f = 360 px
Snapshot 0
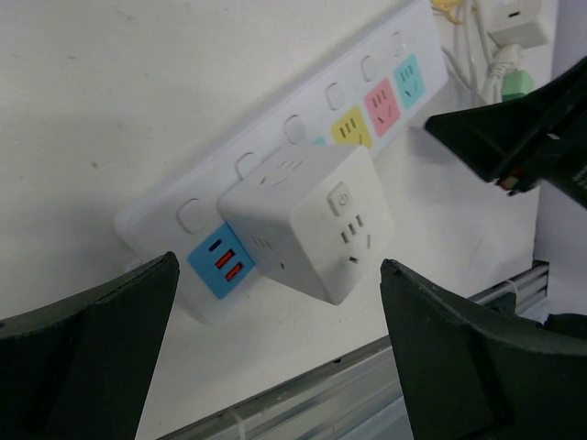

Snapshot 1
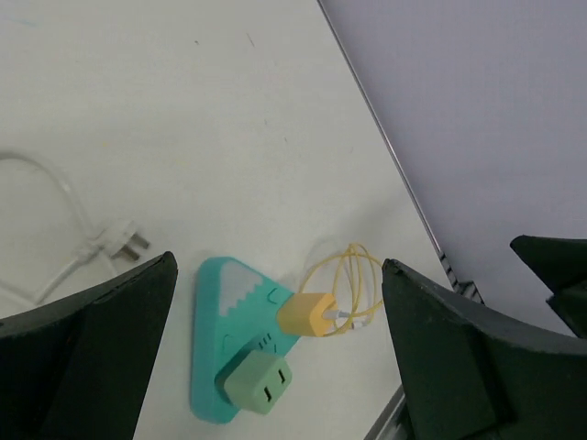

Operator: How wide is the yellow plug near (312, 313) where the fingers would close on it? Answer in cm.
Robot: 4.5 cm.
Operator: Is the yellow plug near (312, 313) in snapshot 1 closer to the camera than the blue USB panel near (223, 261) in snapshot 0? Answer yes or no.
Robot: No.
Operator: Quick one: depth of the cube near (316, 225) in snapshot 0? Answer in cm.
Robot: 15.9 cm.
